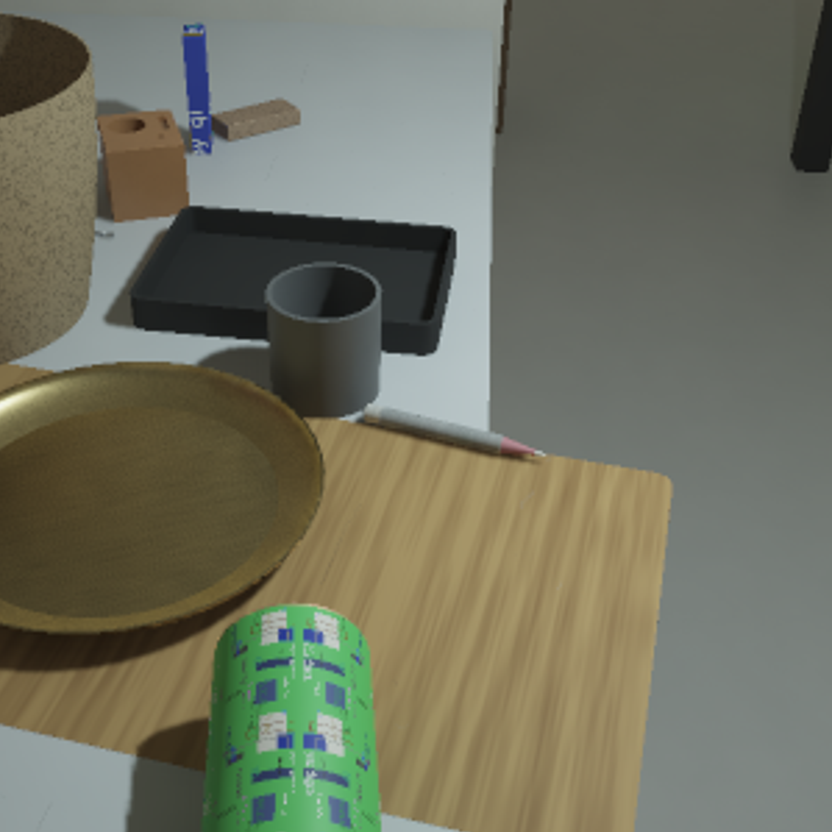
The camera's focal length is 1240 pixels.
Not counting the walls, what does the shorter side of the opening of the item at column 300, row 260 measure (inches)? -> 4.9 in
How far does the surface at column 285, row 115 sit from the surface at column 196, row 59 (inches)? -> 4.3 in
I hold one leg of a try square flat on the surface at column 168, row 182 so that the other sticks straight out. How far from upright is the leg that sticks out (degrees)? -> 90°
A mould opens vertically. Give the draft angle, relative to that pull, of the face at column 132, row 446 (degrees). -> 90°
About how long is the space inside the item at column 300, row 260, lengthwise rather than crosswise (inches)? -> 7.5 in
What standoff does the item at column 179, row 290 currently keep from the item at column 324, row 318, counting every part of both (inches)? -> 0.4 in
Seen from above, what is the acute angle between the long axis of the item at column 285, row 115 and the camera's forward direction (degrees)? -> 53°
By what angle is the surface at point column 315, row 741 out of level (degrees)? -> 17°
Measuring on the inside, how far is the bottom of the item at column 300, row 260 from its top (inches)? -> 0.8 in
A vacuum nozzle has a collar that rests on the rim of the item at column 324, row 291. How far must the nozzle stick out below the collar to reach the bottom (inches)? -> 2.5 in
